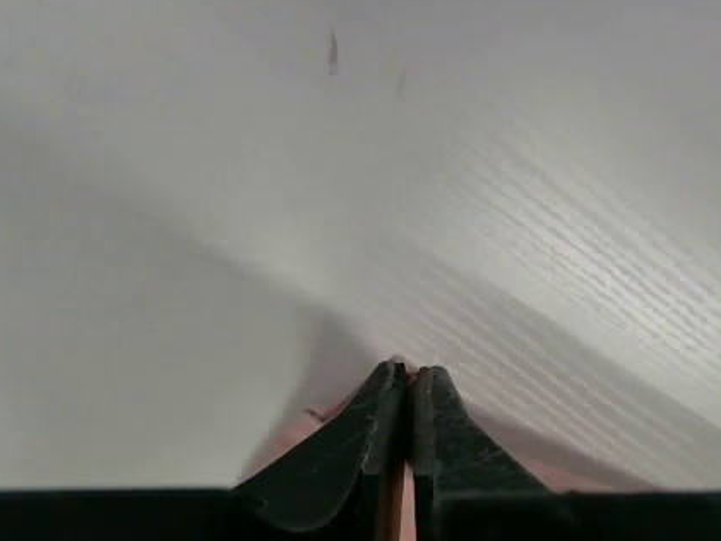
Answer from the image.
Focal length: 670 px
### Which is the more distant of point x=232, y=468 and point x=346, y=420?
Point x=232, y=468.

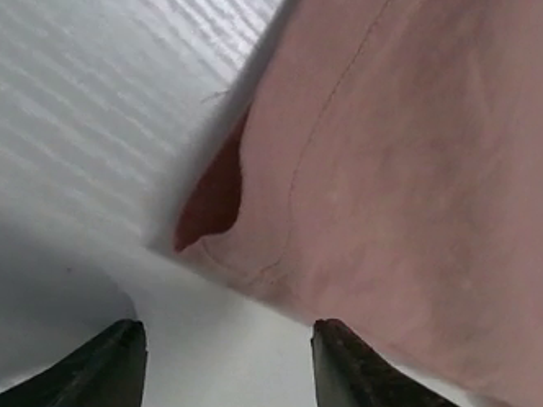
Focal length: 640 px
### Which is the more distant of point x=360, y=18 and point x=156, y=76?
Point x=360, y=18.

